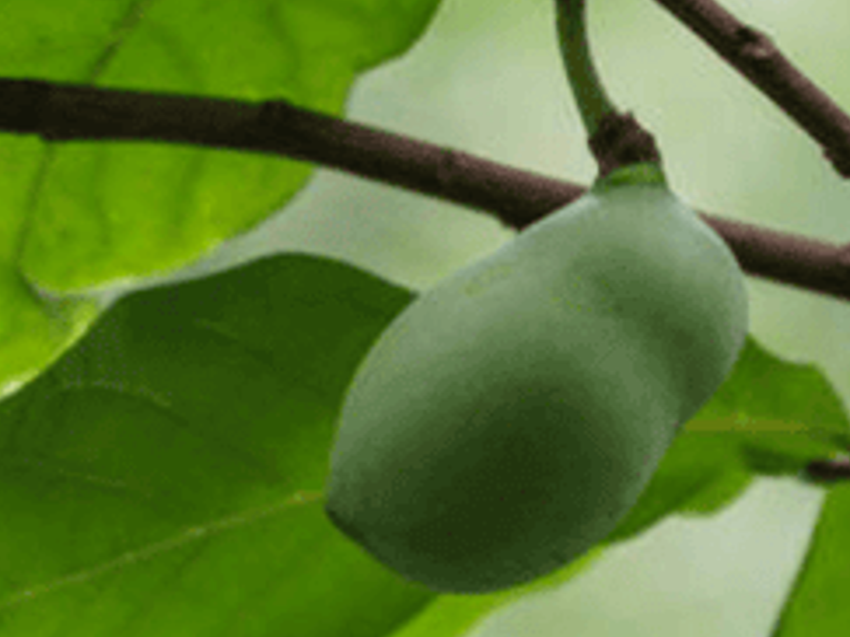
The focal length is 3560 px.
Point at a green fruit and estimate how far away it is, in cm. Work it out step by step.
Position in the image: (536, 390)
Opposite edges: (369, 551), (704, 225)
Size in pixels = √((704 - 369)² + (551 - 225)²) = 467 px
True size ≈ 6.4 cm
Distance from the camera = focal length · true size / size in pixels = 3560 · 6.4 / 467 = 48.8 cm
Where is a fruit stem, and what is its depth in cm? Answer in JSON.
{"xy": [582, 68], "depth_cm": 54.1}
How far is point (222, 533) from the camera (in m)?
0.603
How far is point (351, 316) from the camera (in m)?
0.593
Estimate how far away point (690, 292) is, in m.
0.501
